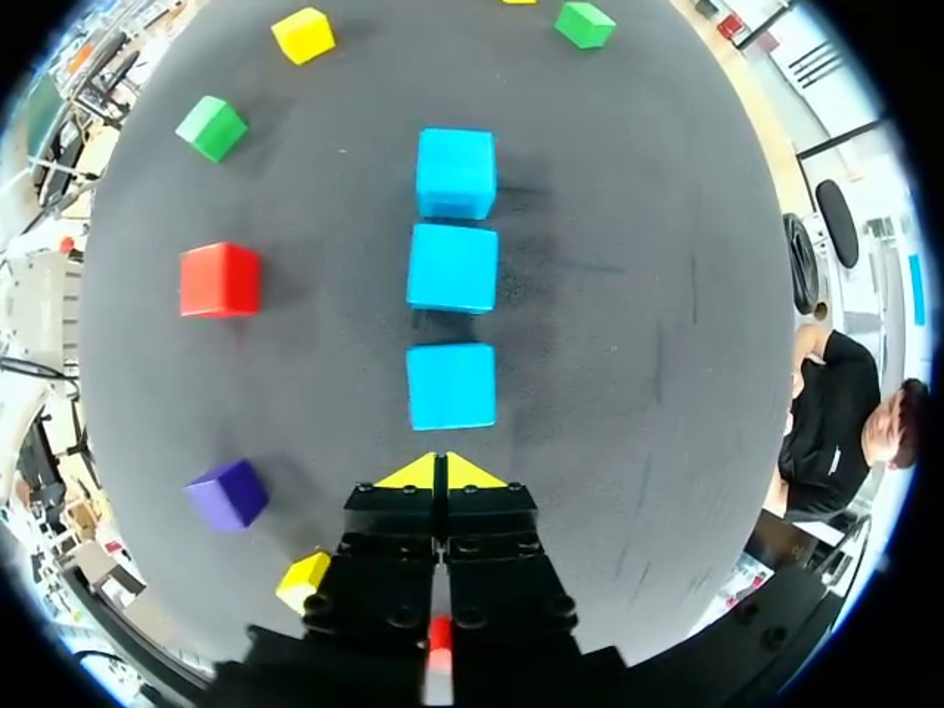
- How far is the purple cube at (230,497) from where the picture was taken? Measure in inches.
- 4 inches
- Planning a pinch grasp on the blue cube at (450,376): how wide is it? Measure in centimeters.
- 3 centimeters
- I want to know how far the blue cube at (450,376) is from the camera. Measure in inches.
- 4 inches
